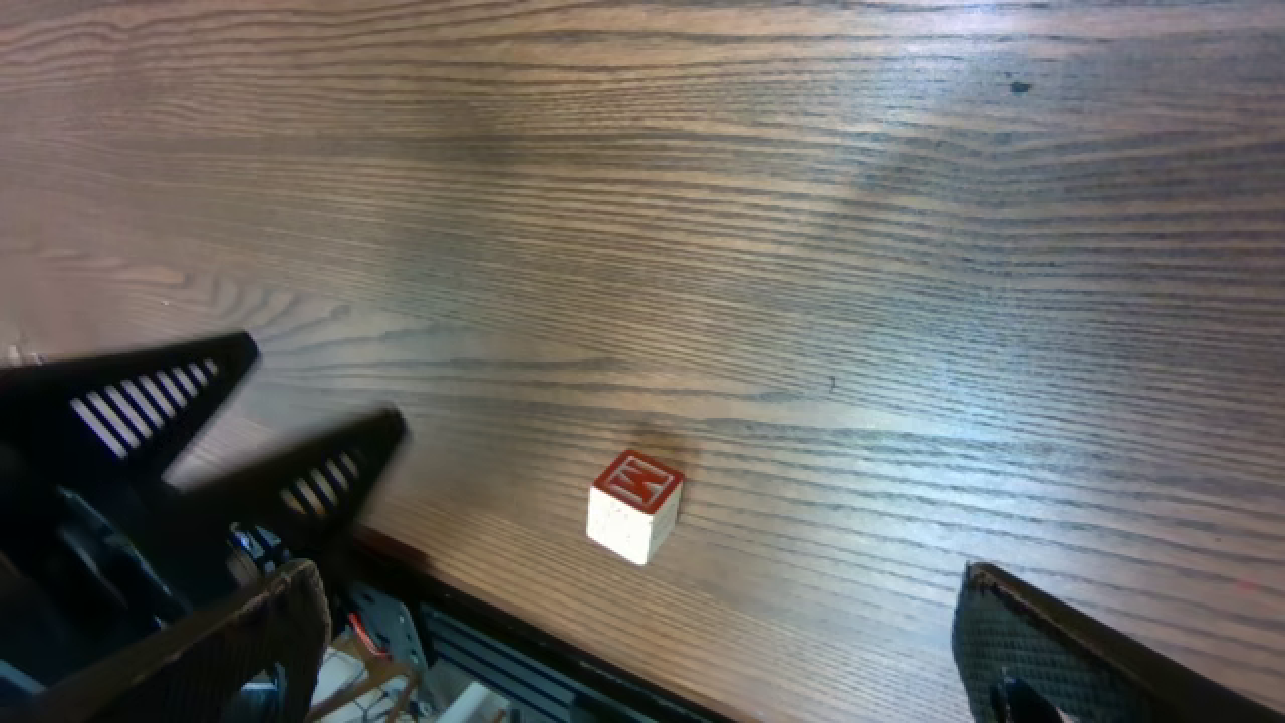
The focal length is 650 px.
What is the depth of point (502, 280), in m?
0.289
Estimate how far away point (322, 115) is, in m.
0.306
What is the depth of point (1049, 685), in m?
0.074
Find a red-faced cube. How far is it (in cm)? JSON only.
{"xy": [635, 493], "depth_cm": 26.9}
